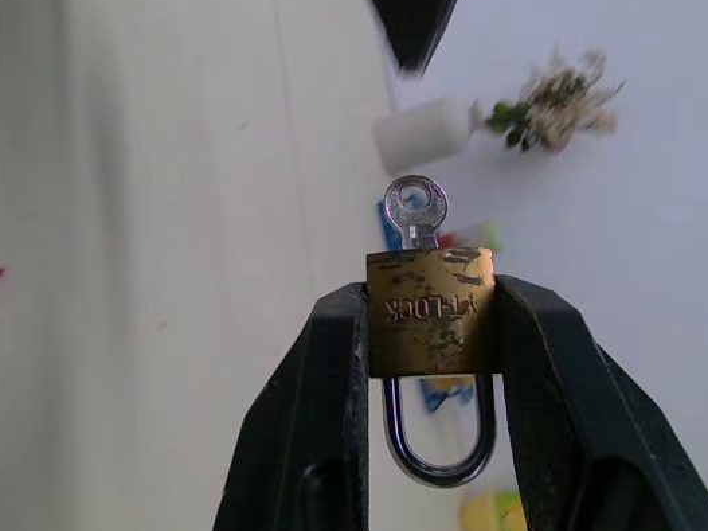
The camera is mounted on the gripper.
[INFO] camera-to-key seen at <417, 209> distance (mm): 110
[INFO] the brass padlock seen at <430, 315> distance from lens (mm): 94
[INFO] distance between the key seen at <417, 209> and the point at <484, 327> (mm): 30
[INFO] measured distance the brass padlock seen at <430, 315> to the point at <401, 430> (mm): 25
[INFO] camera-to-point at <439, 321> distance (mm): 94
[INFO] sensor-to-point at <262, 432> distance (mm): 67
